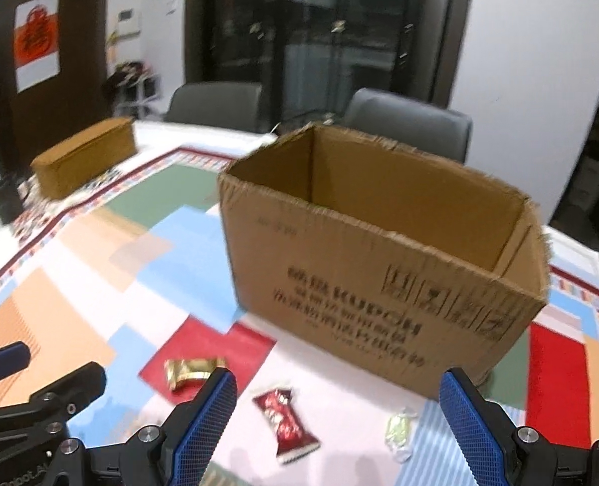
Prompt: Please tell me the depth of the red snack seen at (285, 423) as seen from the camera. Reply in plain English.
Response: The range from the camera to the red snack seen at (285, 423) is 19.9 centimeters.

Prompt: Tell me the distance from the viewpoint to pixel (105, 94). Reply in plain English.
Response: The depth of pixel (105, 94) is 173.9 centimeters.

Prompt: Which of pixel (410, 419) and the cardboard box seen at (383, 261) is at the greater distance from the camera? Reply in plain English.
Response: Depth comparison of pixel (410, 419) and the cardboard box seen at (383, 261): the farther is pixel (410, 419).

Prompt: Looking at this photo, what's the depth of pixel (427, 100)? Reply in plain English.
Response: The range from the camera to pixel (427, 100) is 120.8 centimeters.

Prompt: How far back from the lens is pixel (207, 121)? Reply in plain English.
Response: Pixel (207, 121) appears at a camera distance of 88.8 centimeters.

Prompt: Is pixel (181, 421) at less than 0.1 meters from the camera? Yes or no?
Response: Yes.

